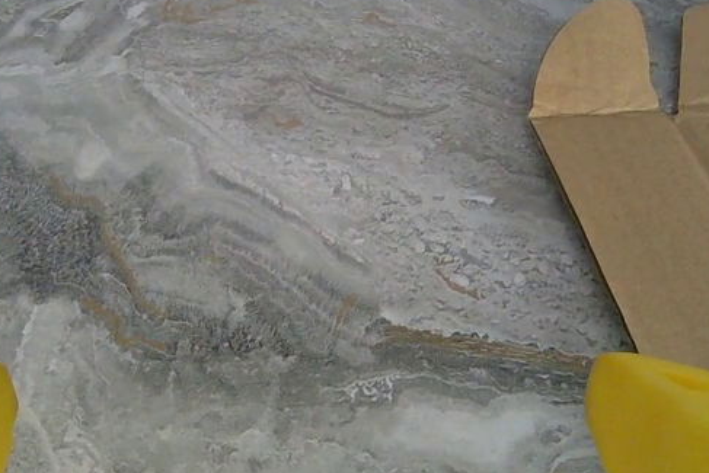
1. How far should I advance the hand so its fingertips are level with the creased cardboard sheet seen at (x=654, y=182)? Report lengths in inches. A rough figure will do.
Roughly 4 inches.
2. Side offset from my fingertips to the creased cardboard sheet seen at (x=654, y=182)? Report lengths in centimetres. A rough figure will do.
11 centimetres right.
